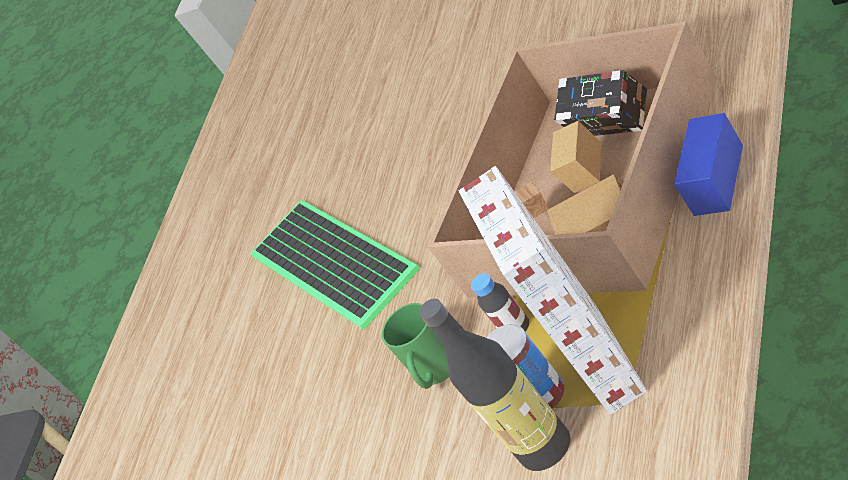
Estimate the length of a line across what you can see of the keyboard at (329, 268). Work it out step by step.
True size ≈ 13.1 cm
Edges: (312, 295), (355, 230)
Size in the image = sqrt((355 - 312)^2 + (295 - 230)^2) = 78 px
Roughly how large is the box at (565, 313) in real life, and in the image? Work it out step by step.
True size ≈ 34.8 cm
Edges: (472, 182), (629, 401)
Size in the image = sqrt((629 - 472)^2 + (401 - 182)^2) = 269 px
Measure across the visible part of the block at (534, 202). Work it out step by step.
True size ≈ 4.8 cm
Edges: (523, 186), (541, 213)
Size in the image = sqrt((541 - 523)^2 + (213 - 186)^2) = 32 px
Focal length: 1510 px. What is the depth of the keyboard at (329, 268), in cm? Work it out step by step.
Distance from the camera = focal length * true size / size in the image = 1510 * 13.1 / 78 = 253.6 cm
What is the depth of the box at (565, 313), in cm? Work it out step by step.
Distance from the camera = focal length * true size / size in the image = 1510 * 34.8 / 269 = 195.3 cm
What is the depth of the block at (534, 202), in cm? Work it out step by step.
Distance from the camera = focal length * true size / size in the image = 1510 * 4.8 / 32 = 226.5 cm
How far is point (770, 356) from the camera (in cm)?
281.5
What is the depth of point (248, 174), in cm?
277.6
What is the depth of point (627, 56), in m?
2.29
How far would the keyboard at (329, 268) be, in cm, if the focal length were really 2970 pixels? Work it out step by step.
Distance from the camera = focal length * true size / size in the image = 2970 * 13.1 / 78 = 498.8 cm
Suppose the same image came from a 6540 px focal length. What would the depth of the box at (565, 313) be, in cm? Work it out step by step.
Distance from the camera = focal length * true size / size in the image = 6540 * 34.8 / 269 = 846.1 cm
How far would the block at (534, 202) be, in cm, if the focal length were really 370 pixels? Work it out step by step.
Distance from the camera = focal length * true size / size in the image = 370 * 4.8 / 32 = 55.5 cm
